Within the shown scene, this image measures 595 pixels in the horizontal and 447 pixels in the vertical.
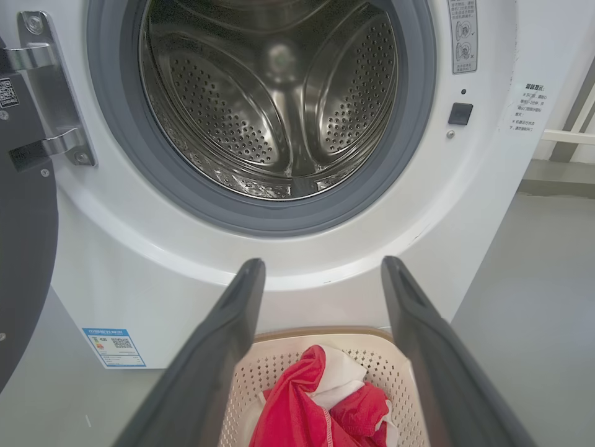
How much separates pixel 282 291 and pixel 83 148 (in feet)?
0.957

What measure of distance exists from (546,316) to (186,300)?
2.735ft

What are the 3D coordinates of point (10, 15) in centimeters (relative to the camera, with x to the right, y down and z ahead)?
(-25.0, -18.2, 27.4)

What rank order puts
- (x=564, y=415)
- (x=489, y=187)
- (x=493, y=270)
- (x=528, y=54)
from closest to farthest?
(x=528, y=54)
(x=489, y=187)
(x=564, y=415)
(x=493, y=270)

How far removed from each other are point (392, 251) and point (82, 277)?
0.425 metres

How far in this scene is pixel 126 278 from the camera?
0.422 metres

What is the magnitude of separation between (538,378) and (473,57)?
0.638 m

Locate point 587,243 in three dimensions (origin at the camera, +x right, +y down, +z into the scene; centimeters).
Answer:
(103.1, 6.9, 94.8)

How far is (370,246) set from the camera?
41.5 cm

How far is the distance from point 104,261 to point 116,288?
5.1cm

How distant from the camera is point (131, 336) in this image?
493 millimetres

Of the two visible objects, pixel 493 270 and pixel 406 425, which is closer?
pixel 406 425

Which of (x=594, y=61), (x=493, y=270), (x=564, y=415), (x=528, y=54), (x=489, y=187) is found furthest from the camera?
(x=594, y=61)

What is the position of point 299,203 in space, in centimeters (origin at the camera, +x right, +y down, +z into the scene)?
(0.5, -2.6, 41.0)

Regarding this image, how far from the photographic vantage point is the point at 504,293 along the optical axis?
29.52 inches

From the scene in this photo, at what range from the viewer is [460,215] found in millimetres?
368

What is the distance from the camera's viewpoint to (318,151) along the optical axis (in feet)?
2.297

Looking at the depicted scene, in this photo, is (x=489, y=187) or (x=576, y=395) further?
(x=576, y=395)

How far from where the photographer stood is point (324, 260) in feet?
1.412

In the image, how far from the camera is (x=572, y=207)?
1.177m

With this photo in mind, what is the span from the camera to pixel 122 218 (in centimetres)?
39.1

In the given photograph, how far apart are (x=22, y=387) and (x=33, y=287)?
41.2cm

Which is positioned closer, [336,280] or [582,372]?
[336,280]
